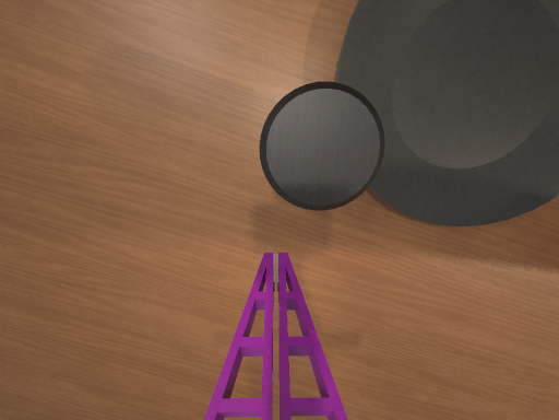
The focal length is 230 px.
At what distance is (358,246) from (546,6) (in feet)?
0.86

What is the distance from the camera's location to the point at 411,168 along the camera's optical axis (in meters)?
0.23

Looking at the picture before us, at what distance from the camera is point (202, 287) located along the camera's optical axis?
0.932 ft

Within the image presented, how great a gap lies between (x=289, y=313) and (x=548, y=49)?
1.182 feet

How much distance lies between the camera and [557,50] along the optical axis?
205 mm

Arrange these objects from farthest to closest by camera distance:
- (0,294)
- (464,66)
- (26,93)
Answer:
(0,294) → (26,93) → (464,66)

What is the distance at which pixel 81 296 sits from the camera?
293mm

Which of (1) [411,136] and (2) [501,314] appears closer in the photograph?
(1) [411,136]

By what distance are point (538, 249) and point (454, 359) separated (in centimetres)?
16.6

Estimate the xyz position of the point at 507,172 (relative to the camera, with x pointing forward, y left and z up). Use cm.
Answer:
(22.9, -22.4, 3.7)

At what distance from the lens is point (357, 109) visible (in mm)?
114

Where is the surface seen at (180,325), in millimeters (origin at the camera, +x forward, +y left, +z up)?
(300, 127, -148)

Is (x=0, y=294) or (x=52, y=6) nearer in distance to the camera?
(x=52, y=6)

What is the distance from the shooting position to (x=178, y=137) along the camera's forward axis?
238 millimetres

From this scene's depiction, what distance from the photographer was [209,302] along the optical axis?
29.0 centimetres

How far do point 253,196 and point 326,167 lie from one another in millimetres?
141

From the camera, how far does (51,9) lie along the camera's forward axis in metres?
0.21
